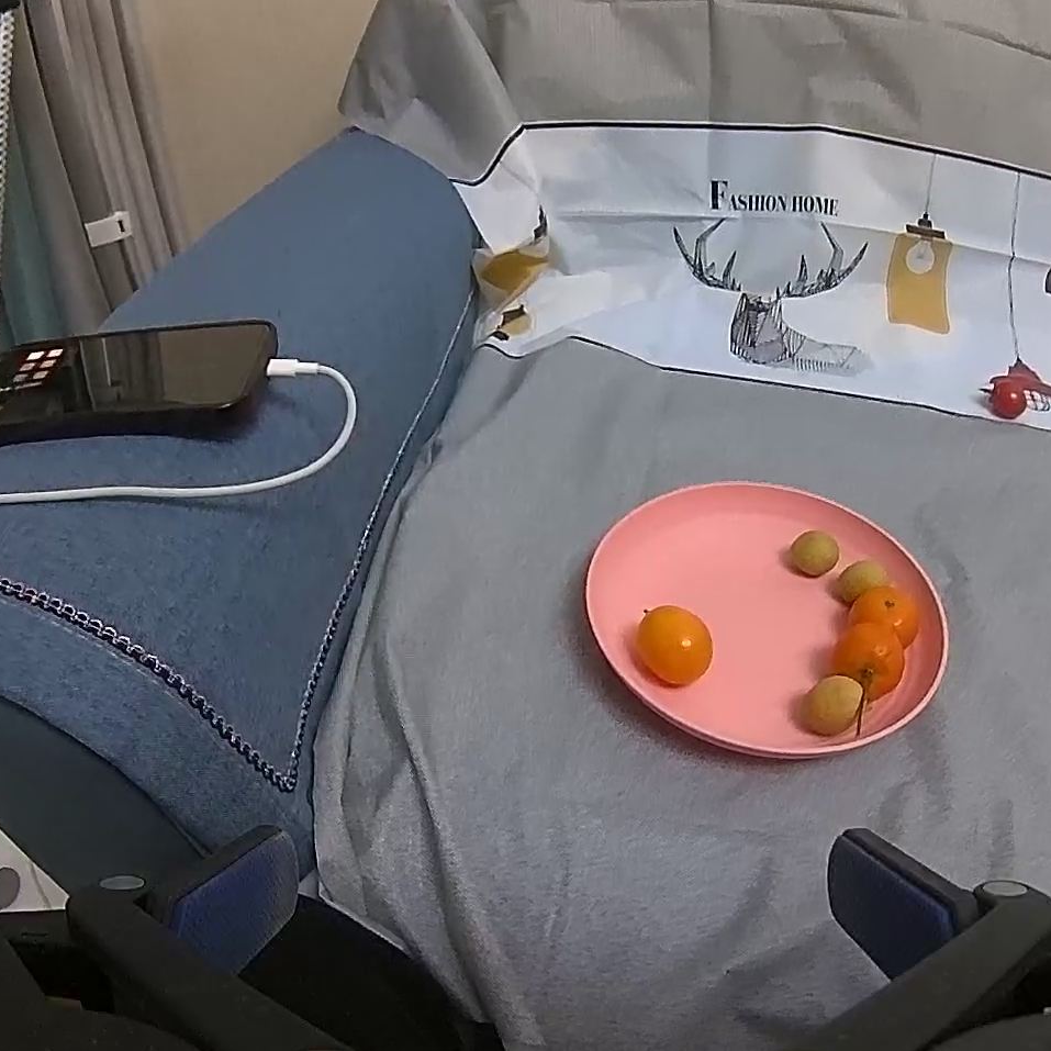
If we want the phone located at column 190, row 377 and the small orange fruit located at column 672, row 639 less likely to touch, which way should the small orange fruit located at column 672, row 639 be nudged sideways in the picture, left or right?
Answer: right
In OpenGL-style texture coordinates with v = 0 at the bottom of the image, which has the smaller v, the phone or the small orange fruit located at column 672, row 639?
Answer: the small orange fruit
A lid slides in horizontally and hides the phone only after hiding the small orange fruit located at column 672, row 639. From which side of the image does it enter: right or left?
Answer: right
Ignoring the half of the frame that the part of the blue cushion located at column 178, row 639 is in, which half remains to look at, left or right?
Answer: right
